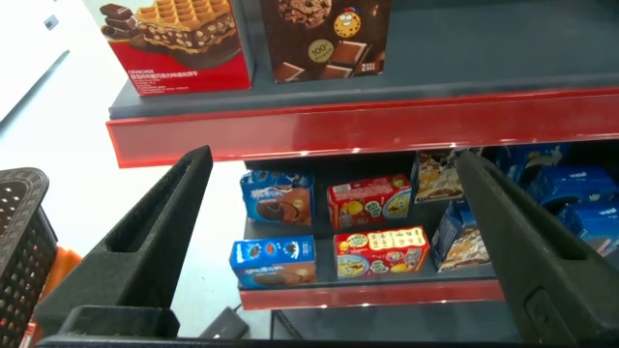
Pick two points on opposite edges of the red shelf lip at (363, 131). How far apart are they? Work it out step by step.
Physical size ≈ 3.9 cm
Opposite edges: (362, 104), (365, 152)
Apparent size = √((365 − 362)² + (152 − 104)²) = 48 px
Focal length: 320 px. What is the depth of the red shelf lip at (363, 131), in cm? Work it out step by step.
Distance from the camera = focal length × physical size ÷ apparent size = 320 × 3.9 ÷ 48 = 26.0 cm
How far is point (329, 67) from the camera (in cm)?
24.4
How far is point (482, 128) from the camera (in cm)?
24.1
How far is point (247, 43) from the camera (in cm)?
24.7
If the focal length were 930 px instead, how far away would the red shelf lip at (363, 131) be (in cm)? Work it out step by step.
Distance from the camera = focal length × physical size ÷ apparent size = 930 × 3.9 ÷ 48 = 75.6 cm
